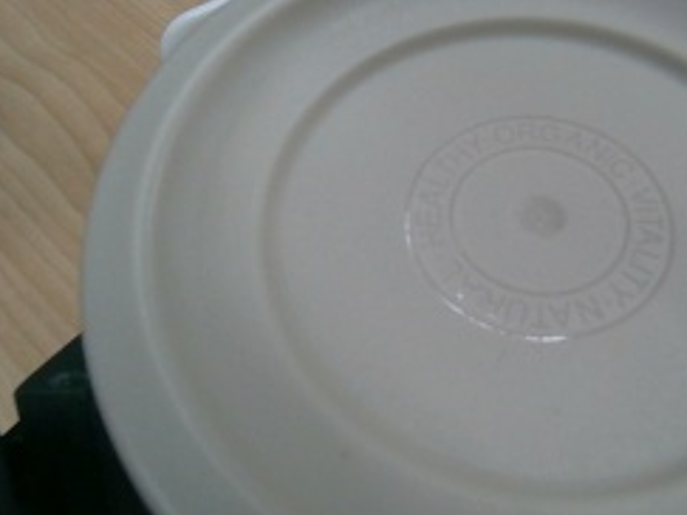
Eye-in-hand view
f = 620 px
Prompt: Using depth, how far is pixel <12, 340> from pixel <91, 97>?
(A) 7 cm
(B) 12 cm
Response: (B)

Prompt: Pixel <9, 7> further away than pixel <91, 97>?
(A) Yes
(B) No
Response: (A)

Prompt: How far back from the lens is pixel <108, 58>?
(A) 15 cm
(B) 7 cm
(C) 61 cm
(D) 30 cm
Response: (D)

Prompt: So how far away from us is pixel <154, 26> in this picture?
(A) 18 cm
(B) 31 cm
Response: (B)

